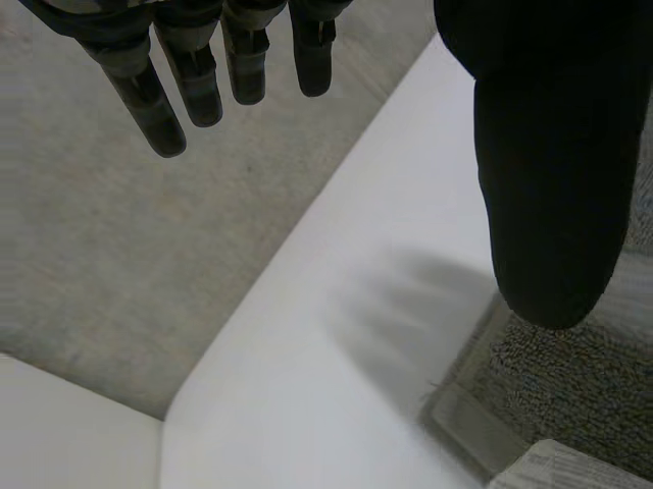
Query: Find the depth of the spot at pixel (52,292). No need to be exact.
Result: 49 centimetres.
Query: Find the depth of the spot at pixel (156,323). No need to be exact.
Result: 54 centimetres.
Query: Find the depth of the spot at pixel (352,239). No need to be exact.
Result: 40 centimetres.
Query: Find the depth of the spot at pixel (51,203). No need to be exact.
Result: 48 centimetres.
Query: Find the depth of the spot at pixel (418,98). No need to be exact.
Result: 49 centimetres.
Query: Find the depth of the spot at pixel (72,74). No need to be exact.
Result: 46 centimetres.
